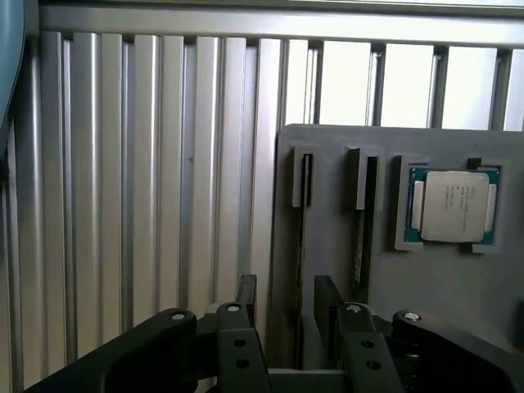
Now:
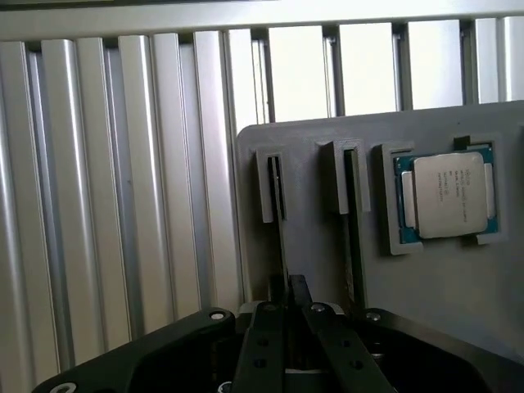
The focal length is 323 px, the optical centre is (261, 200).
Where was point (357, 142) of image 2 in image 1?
[380, 151]
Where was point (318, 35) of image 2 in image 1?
[367, 50]
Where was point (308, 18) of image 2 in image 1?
[360, 35]
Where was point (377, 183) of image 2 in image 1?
[394, 188]
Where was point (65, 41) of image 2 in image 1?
[154, 37]
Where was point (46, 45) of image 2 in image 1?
[138, 39]
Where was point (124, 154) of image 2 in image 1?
[189, 135]
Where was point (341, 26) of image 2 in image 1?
[388, 45]
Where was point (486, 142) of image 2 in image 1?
[496, 165]
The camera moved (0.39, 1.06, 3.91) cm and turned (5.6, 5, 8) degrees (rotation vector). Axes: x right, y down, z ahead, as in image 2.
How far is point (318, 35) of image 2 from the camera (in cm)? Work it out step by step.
Same point in image 1: (367, 50)
Lens distortion: small
Without the rotation = (367, 50) rotated by (-5.6, -5, -8) degrees = (315, 79)
Shift in y = 79 − 35 = 44 px
Pixels from centre = 79 − 200 = -121 px
Depth = (focal length × move down − pixels from centre × move ahead) ÷ shift = (323 × 1.06 − (-121) × 3.91) ÷ 44 = (342.38 − (-473.11)) ÷ 44 = 815.49 ÷ 44 = 18.5 cm
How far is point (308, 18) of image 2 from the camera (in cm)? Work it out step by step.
Same point in image 1: (360, 35)
Lens distortion: small
Without the rotation = (360, 35) rotated by (-5.6, -5, -8) degrees = (306, 66)
Shift in y = 66 − 18 = 48 px
Pixels from centre = 66 − 200 = -134 px
Depth = (focal length × move down − pixels from centre × move ahead) ÷ shift = (323 × 1.06 − (-134) × 3.91) ÷ 48 = (342.38 − (-523.94)) ÷ 48 = 866.32 ÷ 48 = 18.0 cm
